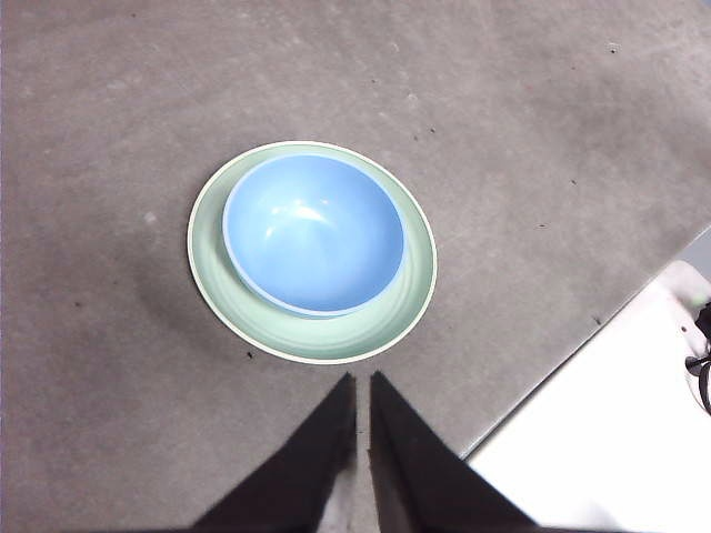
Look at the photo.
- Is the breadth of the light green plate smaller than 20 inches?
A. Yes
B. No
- A
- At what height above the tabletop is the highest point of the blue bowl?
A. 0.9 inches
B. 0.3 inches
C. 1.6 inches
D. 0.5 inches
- C
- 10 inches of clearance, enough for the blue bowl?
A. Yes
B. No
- A
